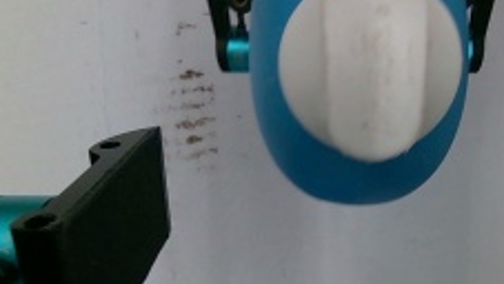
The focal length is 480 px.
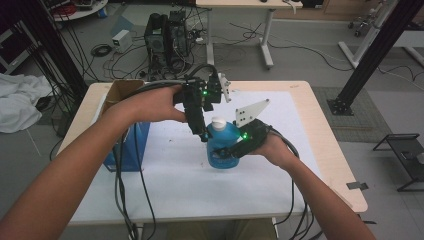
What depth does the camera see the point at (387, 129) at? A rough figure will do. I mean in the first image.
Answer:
8 centimeters
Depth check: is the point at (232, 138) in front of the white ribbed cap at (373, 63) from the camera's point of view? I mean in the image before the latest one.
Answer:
No
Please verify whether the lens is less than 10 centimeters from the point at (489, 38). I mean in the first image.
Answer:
No
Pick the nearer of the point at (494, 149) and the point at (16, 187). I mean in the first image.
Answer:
The point at (494, 149)
